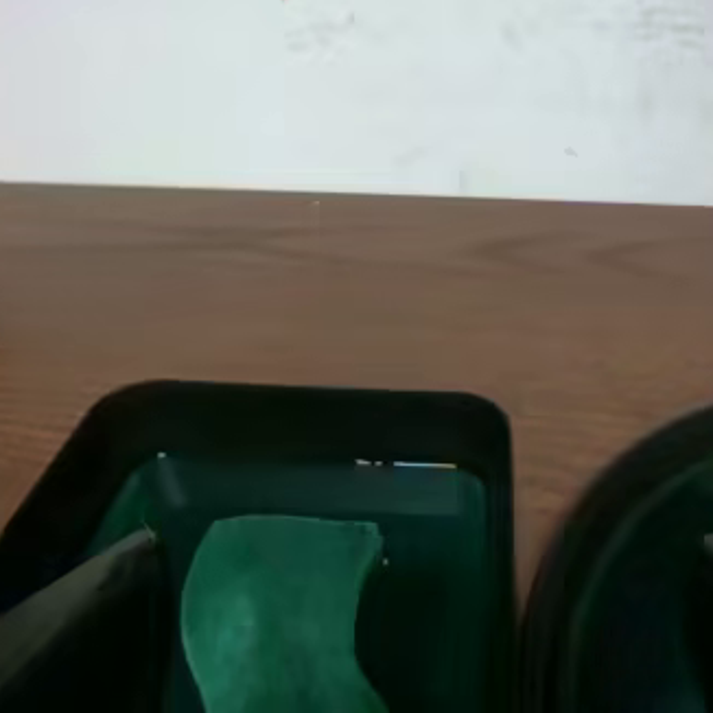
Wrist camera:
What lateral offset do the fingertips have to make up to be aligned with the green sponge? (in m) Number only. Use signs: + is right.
-0.053

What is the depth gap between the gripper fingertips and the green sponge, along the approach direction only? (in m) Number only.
0.118

